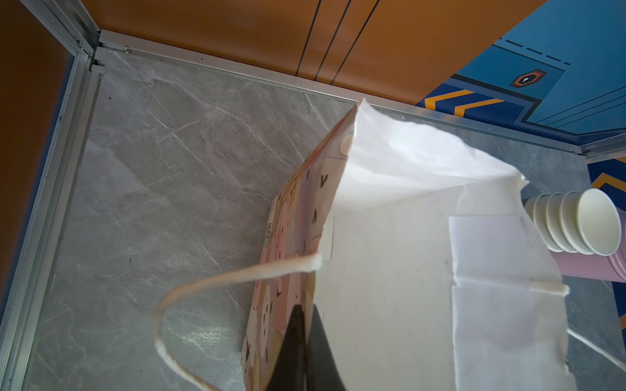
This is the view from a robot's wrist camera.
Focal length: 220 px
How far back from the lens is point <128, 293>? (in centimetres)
About 28.0 cm.
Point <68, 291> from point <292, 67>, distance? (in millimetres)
Around 442 mm, point to point.
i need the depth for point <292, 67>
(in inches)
15.9 in from the camera.
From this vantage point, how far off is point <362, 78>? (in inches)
Its depth is about 16.6 in.
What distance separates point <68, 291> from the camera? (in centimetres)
26.5 cm or so.
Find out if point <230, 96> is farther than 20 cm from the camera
Yes
